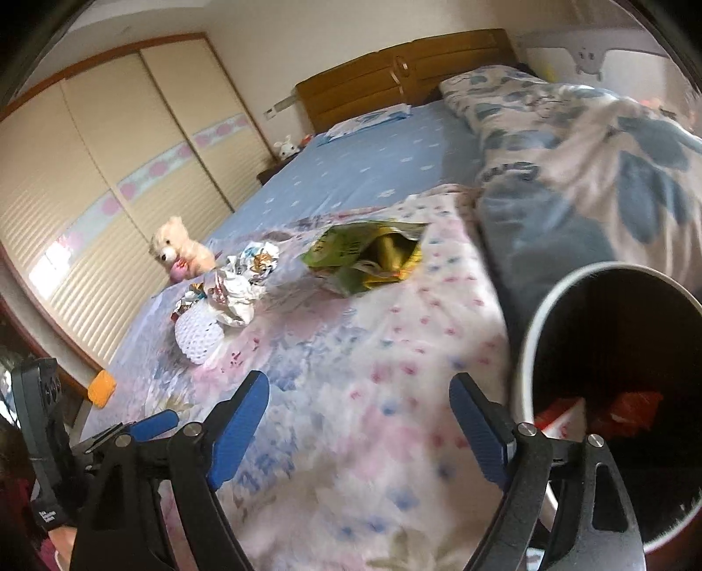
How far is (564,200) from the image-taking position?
0.21 meters

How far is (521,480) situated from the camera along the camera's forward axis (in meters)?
0.05

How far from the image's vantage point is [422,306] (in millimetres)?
221

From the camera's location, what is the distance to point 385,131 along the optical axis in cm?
124.1

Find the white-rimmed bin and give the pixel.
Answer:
(610, 394)

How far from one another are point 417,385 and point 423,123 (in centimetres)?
137.2

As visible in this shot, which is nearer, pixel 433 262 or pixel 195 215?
pixel 433 262

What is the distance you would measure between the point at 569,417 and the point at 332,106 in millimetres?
2366

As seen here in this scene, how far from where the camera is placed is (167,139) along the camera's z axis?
1.31m

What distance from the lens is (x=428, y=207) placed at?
0.33 meters

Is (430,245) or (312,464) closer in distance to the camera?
(312,464)

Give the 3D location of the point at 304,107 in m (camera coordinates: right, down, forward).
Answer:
(-0.443, -1.640, 1.838)

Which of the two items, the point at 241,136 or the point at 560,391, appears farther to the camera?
the point at 241,136

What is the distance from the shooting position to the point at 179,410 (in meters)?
0.25

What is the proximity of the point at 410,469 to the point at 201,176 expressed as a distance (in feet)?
7.16

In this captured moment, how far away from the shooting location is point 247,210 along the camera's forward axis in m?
1.08

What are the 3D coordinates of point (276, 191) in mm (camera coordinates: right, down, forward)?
(-367, -499, 1121)

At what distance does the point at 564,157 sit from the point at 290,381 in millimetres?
415

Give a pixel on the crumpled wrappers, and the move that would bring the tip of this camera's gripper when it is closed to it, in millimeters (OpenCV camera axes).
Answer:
(245, 281), offset (-137, -60, 182)
